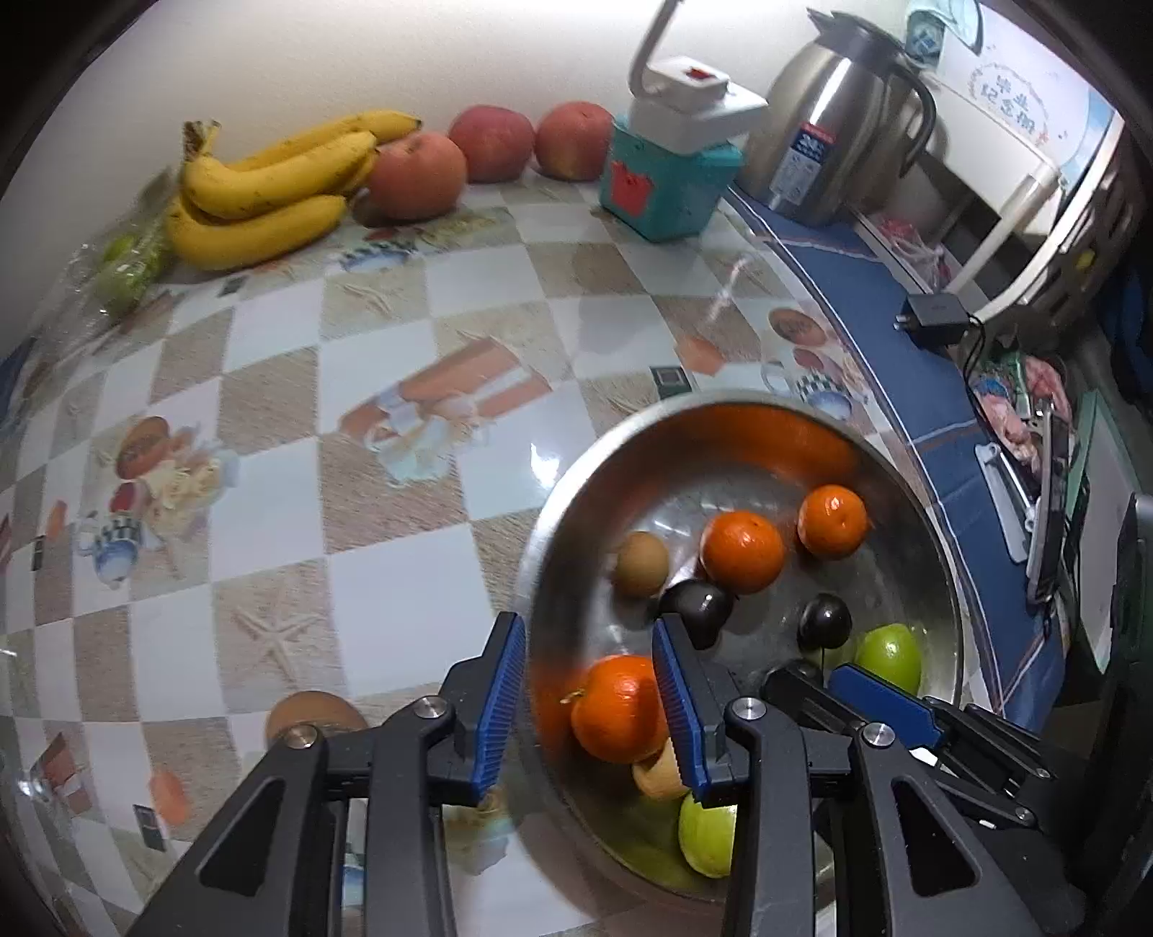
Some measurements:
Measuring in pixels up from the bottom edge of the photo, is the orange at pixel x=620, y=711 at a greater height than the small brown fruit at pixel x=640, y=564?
no
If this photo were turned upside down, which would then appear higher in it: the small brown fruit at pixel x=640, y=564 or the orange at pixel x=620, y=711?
the orange
